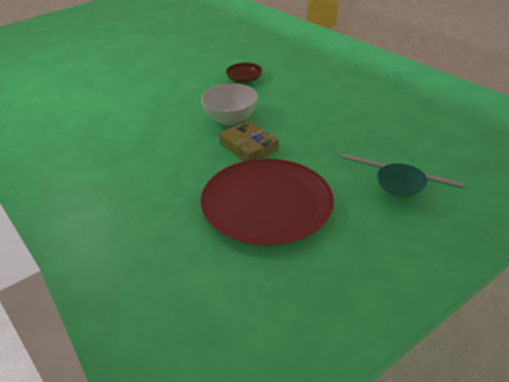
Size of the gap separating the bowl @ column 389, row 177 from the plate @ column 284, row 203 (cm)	8.1cm
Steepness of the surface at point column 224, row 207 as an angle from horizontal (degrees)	0°
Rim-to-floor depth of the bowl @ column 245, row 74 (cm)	1.8cm
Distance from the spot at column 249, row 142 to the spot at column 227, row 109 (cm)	17.7cm
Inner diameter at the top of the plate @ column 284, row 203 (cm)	22.6cm
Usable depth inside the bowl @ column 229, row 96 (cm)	4.9cm
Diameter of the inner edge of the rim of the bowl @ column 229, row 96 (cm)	12.1cm
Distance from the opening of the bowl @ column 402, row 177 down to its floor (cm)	2.8cm
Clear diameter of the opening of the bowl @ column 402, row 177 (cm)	8.2cm
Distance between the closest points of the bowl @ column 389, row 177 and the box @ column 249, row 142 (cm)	20.6cm
